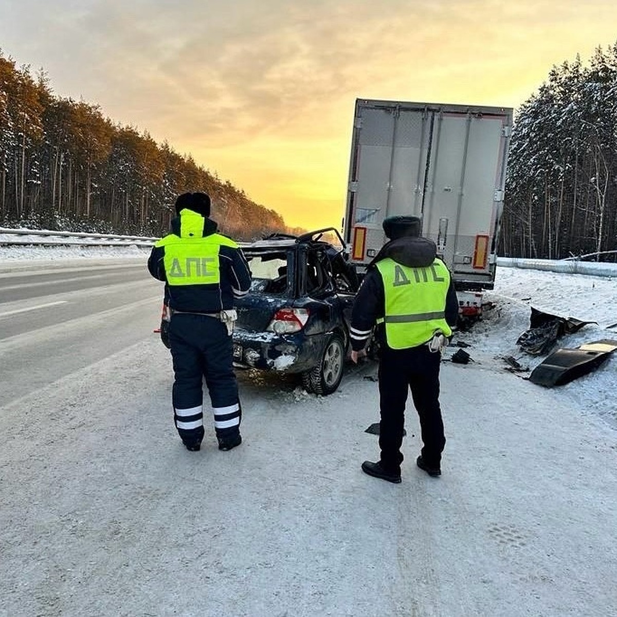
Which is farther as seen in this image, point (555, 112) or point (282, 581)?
point (555, 112)

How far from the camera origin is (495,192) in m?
8.31

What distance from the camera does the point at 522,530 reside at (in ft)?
9.63

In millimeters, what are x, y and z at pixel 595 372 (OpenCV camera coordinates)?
(3292, 734, 5820)

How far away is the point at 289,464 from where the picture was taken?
11.9 feet

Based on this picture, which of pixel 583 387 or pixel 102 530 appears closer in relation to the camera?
pixel 102 530

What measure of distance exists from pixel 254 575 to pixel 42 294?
10.4 metres

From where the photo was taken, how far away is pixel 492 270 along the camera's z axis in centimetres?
861

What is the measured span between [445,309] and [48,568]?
281 cm

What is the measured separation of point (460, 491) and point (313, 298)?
2481mm

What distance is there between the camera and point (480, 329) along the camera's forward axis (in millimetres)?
9711

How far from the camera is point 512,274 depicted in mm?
18500

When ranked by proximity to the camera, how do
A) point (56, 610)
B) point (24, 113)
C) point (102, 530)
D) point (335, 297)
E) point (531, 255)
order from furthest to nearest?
point (531, 255) → point (24, 113) → point (335, 297) → point (102, 530) → point (56, 610)

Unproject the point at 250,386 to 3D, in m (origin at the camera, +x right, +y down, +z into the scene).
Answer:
(-0.62, 0.84, 5.44)

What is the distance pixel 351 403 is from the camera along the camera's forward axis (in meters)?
5.07

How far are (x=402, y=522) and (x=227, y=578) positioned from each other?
1102 millimetres

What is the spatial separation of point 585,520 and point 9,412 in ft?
14.3

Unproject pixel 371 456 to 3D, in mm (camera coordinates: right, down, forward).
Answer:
(474, 1113, 3822)

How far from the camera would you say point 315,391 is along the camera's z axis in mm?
5203

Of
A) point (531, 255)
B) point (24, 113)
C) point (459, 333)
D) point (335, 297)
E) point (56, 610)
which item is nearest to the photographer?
point (56, 610)

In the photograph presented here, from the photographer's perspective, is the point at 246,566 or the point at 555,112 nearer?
the point at 246,566

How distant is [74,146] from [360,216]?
54.3m

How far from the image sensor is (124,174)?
213 feet
